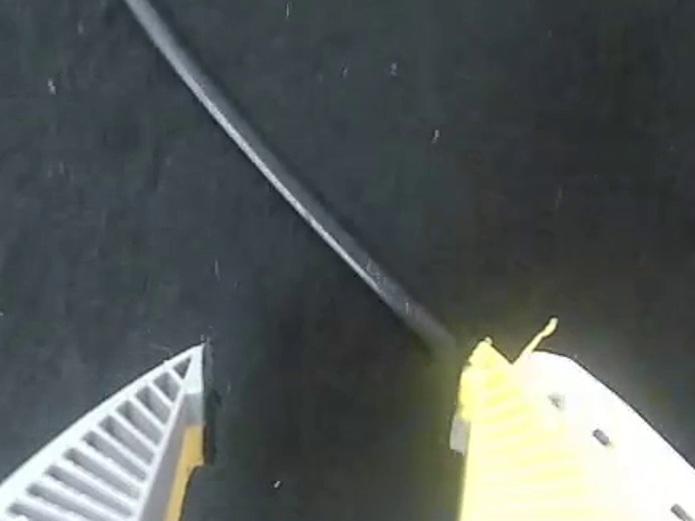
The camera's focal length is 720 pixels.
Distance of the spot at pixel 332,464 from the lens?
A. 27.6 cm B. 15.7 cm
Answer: B.
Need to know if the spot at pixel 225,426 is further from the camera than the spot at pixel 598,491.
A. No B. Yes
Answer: B.
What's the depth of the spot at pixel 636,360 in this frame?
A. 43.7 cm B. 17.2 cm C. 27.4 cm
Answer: B.
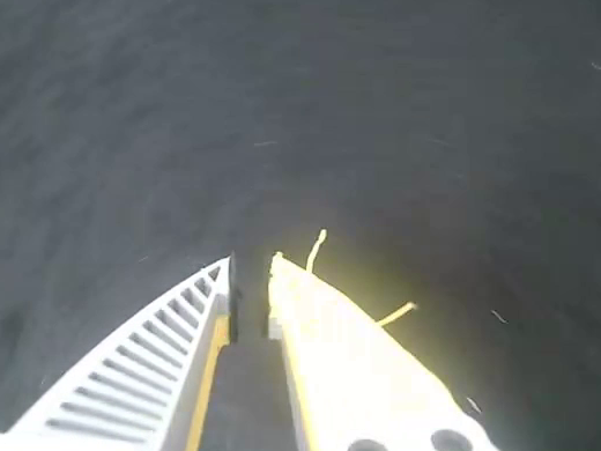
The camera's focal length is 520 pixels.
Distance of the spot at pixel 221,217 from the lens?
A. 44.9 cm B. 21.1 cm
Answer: B.
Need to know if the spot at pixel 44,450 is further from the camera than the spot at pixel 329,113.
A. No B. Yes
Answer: A.
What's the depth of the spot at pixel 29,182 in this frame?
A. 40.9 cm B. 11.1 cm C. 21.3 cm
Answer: C.
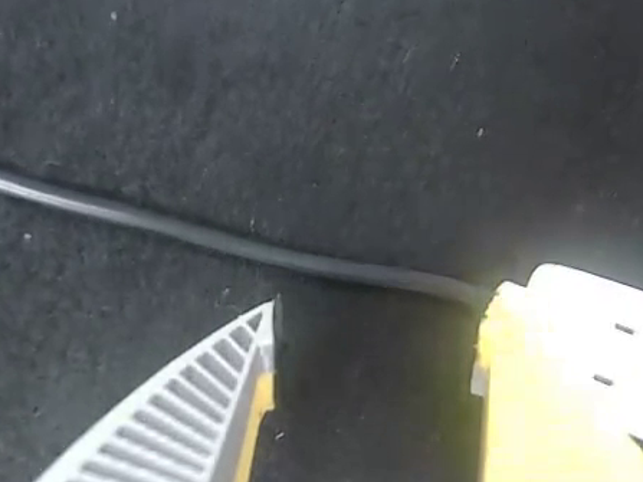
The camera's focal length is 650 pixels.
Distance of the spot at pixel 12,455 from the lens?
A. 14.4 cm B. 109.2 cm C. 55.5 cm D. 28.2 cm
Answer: A.
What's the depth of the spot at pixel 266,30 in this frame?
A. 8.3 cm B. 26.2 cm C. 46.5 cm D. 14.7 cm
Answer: D.
